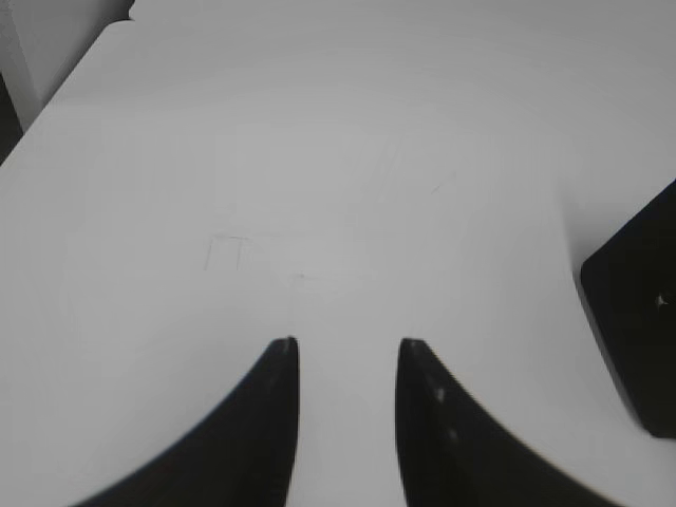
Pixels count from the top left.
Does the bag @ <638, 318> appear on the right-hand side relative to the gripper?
Yes.
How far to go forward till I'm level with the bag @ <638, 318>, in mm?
191
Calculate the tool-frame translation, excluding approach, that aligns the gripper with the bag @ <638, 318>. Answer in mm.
right: 184, down: 89
